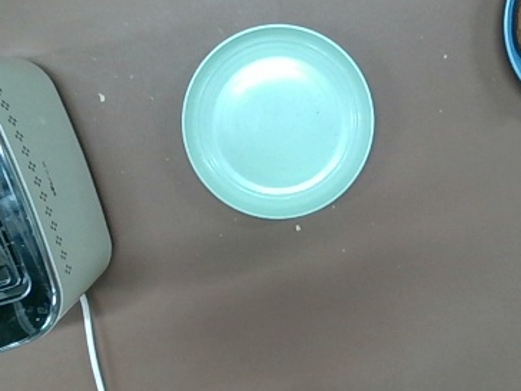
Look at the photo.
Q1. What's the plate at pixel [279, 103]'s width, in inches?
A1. 7.8

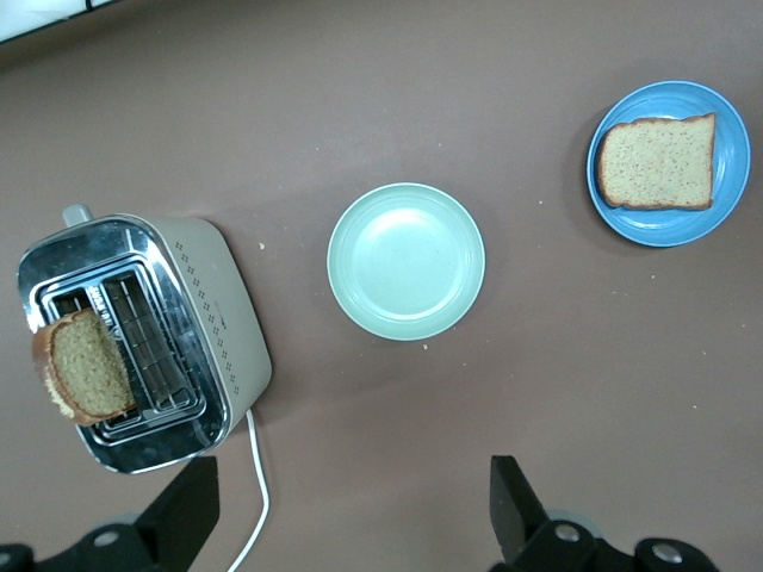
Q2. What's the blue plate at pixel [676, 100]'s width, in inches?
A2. 7.9

